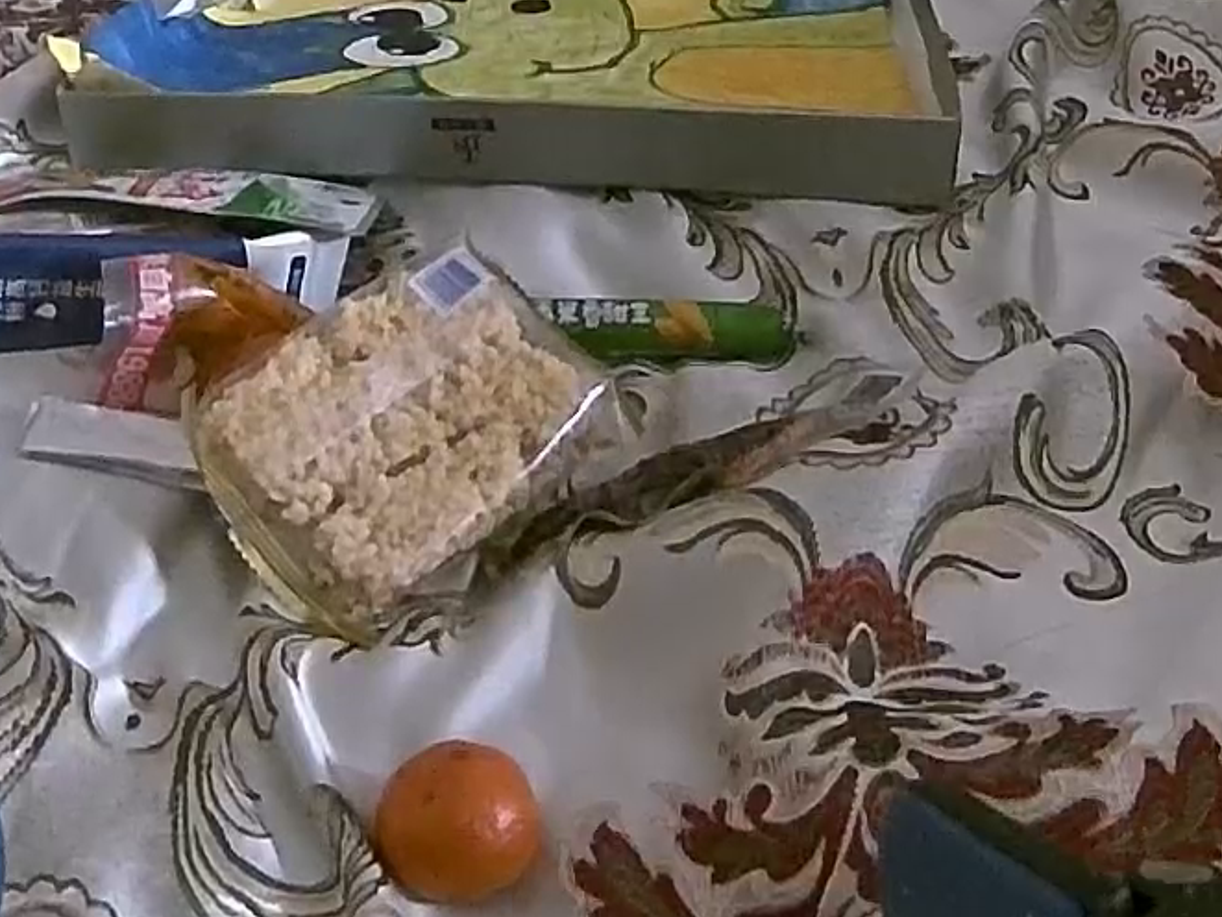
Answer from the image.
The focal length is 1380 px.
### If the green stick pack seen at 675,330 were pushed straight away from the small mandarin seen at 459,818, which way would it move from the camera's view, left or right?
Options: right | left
right

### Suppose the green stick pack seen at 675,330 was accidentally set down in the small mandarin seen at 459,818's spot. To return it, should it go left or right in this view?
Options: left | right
right

